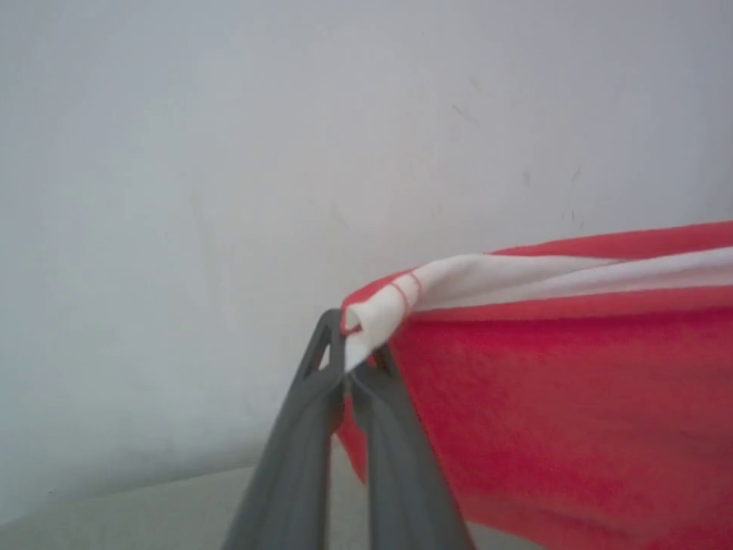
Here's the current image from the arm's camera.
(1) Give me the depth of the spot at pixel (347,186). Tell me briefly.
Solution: The depth is 34.3 centimeters.
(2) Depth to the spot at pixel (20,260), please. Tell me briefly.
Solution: Looks like 32.8 centimeters.
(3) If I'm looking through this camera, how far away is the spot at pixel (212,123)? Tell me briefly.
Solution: Maybe 29.6 centimeters.
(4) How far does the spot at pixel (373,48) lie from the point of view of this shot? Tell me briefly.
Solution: That's 28.6 centimeters.
